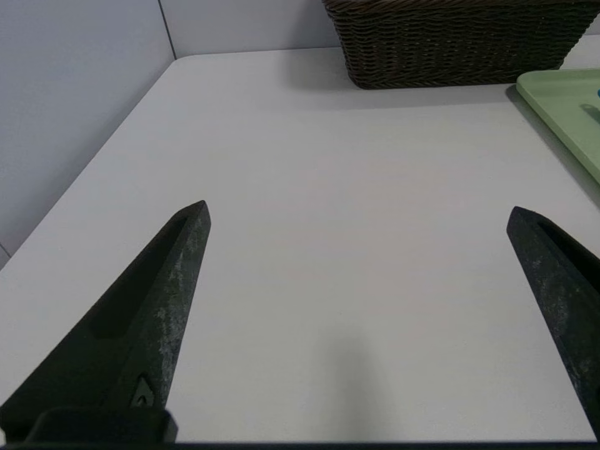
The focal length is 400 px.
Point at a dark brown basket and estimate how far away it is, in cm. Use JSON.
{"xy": [417, 42], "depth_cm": 40.9}
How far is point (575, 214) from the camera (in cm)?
28.0
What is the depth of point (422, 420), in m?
0.180
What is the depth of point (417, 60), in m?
0.427
